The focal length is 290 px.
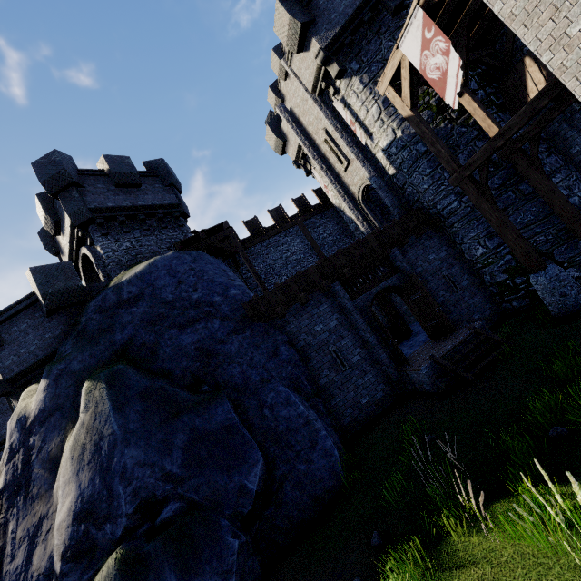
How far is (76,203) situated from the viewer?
1359 cm

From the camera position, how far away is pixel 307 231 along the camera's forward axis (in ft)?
65.0

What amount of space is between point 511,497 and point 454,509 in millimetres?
773

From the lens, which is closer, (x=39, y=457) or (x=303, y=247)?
(x=39, y=457)

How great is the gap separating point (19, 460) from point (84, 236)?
32.4ft

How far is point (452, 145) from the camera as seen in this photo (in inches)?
467

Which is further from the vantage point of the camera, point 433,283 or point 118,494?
point 433,283

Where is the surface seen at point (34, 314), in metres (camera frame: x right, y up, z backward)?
(-10.07, -0.94, -11.41)

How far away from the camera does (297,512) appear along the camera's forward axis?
6.68 m

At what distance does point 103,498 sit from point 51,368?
5419 mm

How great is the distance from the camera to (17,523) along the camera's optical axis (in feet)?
23.5

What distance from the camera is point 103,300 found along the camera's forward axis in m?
11.1

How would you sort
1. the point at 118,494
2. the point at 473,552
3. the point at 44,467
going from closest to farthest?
the point at 473,552
the point at 118,494
the point at 44,467

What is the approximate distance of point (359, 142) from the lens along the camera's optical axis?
14828 millimetres

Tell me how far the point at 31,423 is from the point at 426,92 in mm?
18272

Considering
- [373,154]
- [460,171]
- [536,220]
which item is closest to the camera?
[460,171]

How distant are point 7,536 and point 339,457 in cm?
850

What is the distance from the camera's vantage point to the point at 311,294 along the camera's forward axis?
11.1 metres

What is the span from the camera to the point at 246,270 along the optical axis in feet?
60.4

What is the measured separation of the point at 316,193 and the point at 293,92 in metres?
6.75

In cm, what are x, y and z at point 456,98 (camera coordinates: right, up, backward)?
(476, 551, -834)

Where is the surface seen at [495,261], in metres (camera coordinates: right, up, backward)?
(8.26, 1.15, -11.73)
